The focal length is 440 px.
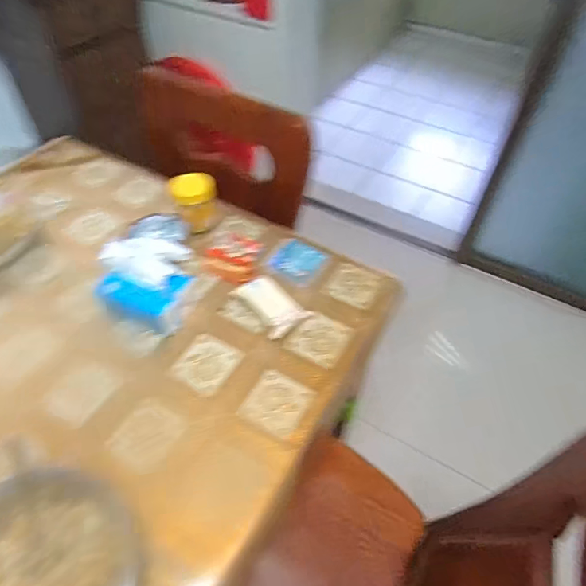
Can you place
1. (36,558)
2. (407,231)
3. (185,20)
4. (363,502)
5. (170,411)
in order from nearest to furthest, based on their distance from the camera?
(36,558)
(170,411)
(363,502)
(185,20)
(407,231)

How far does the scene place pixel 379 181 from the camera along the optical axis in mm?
2318

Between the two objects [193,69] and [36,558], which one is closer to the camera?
[36,558]

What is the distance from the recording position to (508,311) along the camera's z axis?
1.88 meters

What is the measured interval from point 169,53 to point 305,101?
0.56m

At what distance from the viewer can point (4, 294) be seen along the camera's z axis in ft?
2.36

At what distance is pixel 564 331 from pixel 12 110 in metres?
2.34

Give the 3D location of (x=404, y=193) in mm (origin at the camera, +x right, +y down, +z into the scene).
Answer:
(574, -508, 2269)

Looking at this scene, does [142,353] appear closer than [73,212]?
Yes

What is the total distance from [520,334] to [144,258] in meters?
1.72

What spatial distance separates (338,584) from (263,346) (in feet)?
1.49

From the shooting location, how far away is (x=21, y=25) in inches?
57.32

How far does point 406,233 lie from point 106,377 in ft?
5.52

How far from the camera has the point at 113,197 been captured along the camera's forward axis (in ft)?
2.93

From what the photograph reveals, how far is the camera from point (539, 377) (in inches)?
73.32

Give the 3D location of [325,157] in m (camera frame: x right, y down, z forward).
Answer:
(0.172, -0.723, 2.357)

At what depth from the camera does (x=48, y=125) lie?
5.489ft

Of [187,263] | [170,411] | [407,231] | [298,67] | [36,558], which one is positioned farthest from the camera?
[407,231]

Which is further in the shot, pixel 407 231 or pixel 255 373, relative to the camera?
pixel 407 231

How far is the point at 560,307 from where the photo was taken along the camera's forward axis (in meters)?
1.75

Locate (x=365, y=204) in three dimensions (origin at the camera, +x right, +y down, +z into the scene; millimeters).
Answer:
(345, -421, 2098)

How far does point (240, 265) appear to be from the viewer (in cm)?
75.4

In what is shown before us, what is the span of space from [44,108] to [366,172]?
147.0cm
